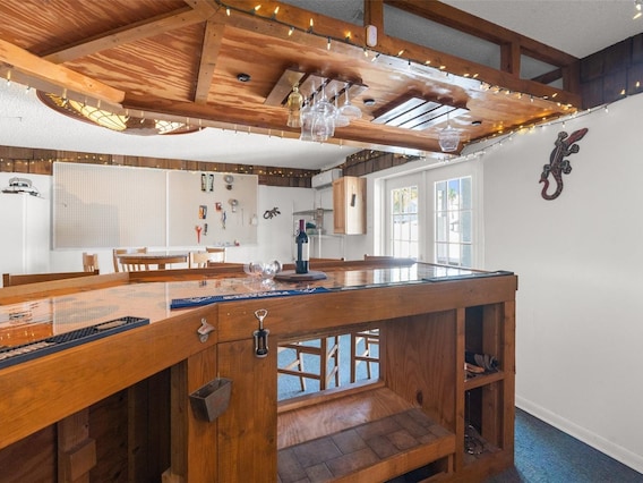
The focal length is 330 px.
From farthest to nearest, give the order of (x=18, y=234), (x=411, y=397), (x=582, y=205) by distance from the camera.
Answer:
(x=18, y=234) > (x=582, y=205) > (x=411, y=397)

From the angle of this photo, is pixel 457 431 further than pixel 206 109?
No

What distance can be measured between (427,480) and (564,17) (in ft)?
7.68

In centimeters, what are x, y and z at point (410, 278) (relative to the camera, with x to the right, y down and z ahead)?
(41, 17, 149)

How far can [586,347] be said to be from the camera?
80.2 inches

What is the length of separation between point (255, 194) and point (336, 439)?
4.69m

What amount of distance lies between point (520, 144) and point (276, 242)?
420 centimetres

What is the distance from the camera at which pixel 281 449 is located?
52.5 inches

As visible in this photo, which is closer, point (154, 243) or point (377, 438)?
point (377, 438)

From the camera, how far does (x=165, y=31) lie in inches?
52.1

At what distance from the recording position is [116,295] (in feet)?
3.81

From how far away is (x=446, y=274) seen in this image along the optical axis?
1597 mm

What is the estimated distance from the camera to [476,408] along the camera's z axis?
173 centimetres

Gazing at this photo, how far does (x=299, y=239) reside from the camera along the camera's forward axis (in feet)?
5.27

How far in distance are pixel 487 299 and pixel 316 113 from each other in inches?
51.3

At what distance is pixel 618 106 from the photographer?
1.88 metres

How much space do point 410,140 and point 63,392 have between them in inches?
107

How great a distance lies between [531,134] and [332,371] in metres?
2.42

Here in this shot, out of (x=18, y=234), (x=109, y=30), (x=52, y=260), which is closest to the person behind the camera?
(x=109, y=30)

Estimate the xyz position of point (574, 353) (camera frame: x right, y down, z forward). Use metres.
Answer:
(1.69, 0.74, 2.10)

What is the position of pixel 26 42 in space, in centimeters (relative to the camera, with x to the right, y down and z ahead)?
(-127, -86, 147)

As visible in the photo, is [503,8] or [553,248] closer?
[503,8]

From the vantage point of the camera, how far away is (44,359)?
0.56 meters
